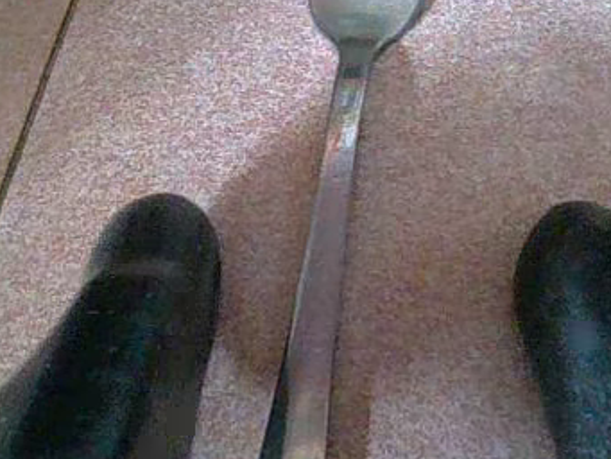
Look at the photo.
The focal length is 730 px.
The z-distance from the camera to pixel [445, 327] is 10.0 centimetres.
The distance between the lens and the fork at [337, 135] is 11.5 centimetres.
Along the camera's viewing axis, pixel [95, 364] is 6.7 centimetres out.
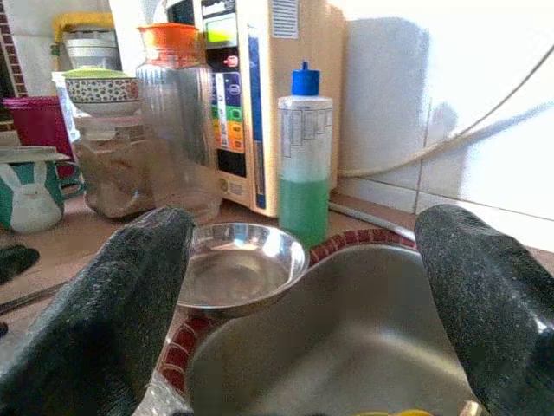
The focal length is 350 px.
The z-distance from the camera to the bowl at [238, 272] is 36.3 centimetres.
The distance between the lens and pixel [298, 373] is 39.5 centimetres.
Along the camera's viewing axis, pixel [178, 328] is 28.7 centimetres out.
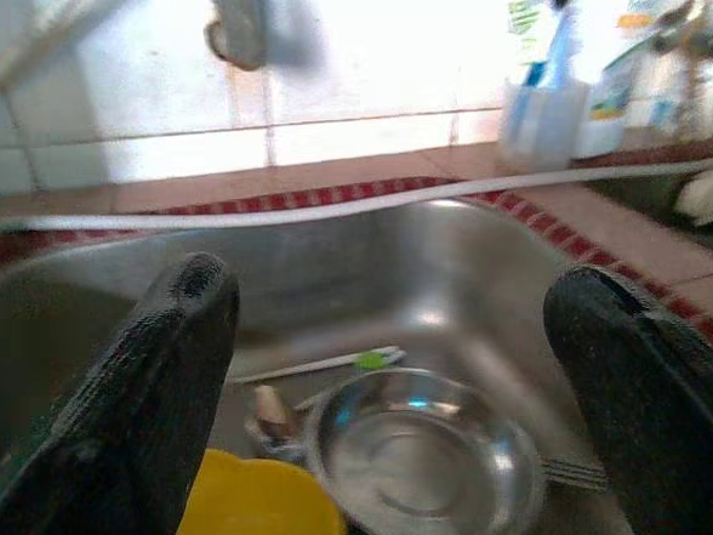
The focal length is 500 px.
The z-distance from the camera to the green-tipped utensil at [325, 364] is 42.8 centimetres.
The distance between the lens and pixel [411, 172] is 44.5 centimetres.
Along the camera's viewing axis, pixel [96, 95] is 37.1 centimetres out.
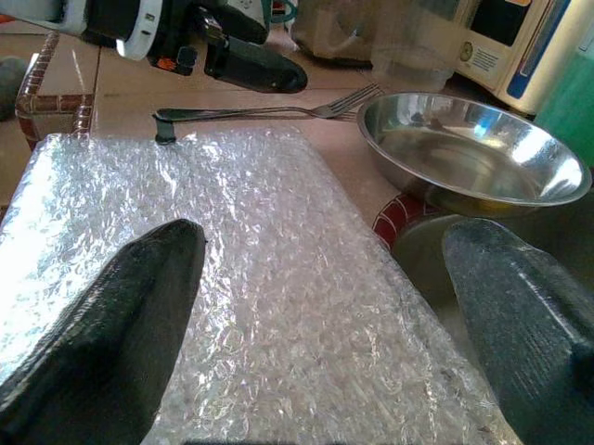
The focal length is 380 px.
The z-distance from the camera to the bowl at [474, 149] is 30.7 centimetres.
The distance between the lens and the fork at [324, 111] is 34.4 centimetres.
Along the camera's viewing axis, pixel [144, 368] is 6.5 centimetres out.
